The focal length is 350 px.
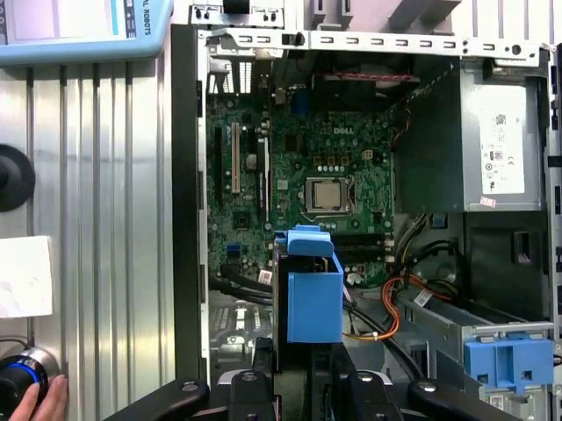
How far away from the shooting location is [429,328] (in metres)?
0.37

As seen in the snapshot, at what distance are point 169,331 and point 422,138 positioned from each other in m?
0.39

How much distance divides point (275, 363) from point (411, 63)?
29.0cm

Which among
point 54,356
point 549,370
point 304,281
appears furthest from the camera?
point 54,356

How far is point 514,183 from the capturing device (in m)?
0.32

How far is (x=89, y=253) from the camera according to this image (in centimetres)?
43.2

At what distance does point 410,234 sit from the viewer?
1.456 feet

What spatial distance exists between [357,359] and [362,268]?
127 millimetres

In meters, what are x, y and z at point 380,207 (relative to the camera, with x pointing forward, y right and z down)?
(0.454, 0.130, -0.010)

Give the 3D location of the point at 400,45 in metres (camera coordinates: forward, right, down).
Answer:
(0.297, 0.103, -0.147)

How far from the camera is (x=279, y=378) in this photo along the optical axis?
0.13 meters

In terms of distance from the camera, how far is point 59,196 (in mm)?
429

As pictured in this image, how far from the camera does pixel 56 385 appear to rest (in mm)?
409

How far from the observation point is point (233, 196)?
433 mm

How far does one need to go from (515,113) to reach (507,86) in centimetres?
2.7

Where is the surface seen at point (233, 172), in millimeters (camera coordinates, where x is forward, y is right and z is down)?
(419, -58, -51)

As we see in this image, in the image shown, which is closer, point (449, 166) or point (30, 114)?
point (449, 166)

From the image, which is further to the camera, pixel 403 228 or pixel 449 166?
pixel 403 228

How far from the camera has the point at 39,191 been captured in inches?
16.80

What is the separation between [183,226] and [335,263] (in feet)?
0.58

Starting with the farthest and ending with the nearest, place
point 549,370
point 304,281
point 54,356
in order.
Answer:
point 54,356, point 549,370, point 304,281

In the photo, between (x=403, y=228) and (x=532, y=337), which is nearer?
(x=532, y=337)

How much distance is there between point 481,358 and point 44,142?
53.4 centimetres
